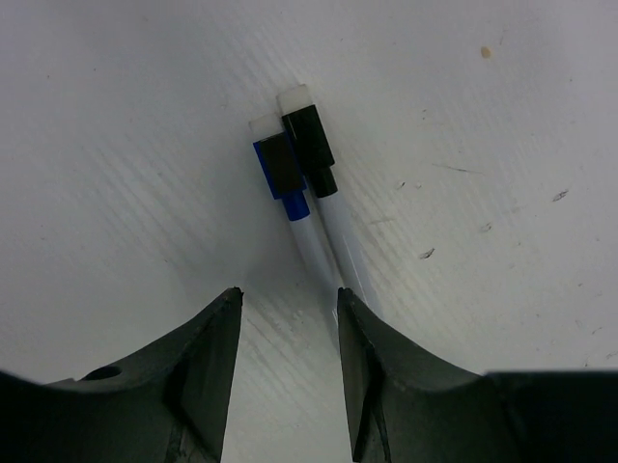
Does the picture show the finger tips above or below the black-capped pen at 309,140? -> below
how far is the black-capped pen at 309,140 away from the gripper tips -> 2.4 in
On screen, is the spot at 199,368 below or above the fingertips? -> below
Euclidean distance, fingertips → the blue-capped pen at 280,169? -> 2.0 in
